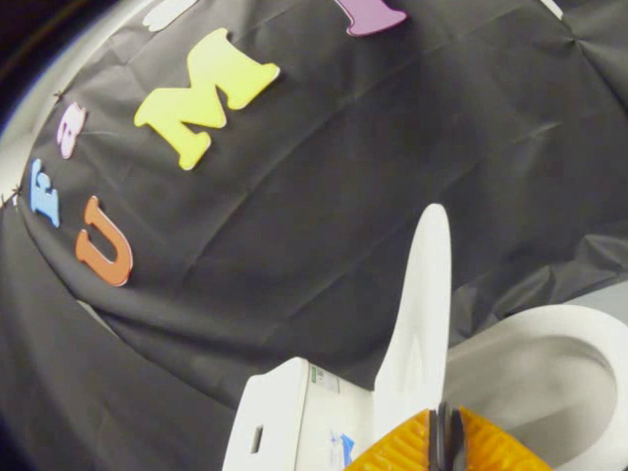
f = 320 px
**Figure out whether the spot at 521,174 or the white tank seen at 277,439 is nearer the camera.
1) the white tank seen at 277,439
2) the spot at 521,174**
1) the white tank seen at 277,439

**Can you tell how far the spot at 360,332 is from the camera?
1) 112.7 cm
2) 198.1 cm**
1) 112.7 cm

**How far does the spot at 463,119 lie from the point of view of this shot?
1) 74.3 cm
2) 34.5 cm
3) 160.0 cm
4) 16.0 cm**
1) 74.3 cm

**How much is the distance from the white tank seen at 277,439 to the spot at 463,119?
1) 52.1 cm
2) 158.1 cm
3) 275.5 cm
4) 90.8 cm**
4) 90.8 cm

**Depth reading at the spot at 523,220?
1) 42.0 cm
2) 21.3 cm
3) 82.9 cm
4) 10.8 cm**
3) 82.9 cm

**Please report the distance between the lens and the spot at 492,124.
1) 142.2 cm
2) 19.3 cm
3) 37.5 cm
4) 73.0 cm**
4) 73.0 cm

